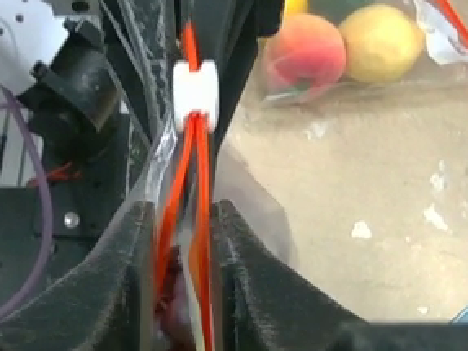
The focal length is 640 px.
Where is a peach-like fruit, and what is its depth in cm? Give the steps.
Pixel: (307, 48)
Opposite edges: (307, 13), (307, 80)
Apparent size = 80 - 13 = 67 px
True size ≈ 6.3 cm
Distance = focal length × true size / apparent size = 640 × 6.3 / 67 = 60.2 cm
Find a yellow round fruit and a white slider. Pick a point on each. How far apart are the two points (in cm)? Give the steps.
Yellow round fruit: at (382, 41), depth ≈ 59.8 cm
White slider: at (194, 90), depth ≈ 16.0 cm
Gap in the image plane ≈ 19.8 cm
Depth gap = 59.8 - 16.0 = 43.8 cm
Total distance = √(gap in the image plane² + depth gap²) = √(19.8² + 43.8²) = 48.1 cm
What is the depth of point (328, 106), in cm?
64.3
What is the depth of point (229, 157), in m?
0.617
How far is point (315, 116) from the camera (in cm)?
63.8
